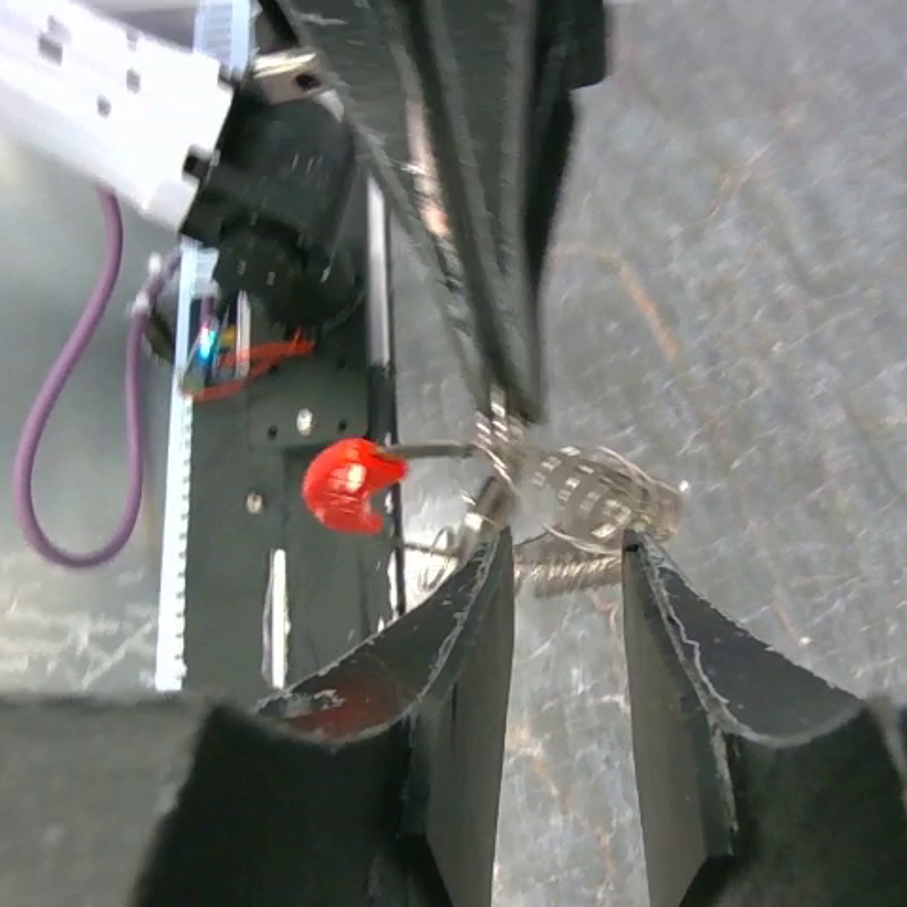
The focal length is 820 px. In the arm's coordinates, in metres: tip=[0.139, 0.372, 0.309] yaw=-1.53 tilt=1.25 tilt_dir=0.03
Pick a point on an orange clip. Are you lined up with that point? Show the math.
Orange clip: at (354, 471)
Going straight down, the gripper lands at: (562, 688)
Error right in the image ≈ -0.050 m
Error up in the image ≈ 0.028 m
Image right, in the arm's axes = (cos(yaw), sin(yaw)) = (cos(-1.53), sin(-1.53)) = (0.041, -0.999)
Image up, in the arm's axes = (-sin(yaw), cos(yaw)) = (0.999, 0.041)
Move = error right × image right + error up × image up = -0.050 × (0.041, -0.999) + 0.028 × (0.999, 0.041) = (0.026, 0.051) m
New position = tip + move = (0.139, 0.372) + (0.026, 0.051) = (0.165, 0.423) m
Distance to move = √(0.026² + 0.051²) = 0.057 m
Lined up (within 0.02 m)? 0.057 ≥ 0.02, so no
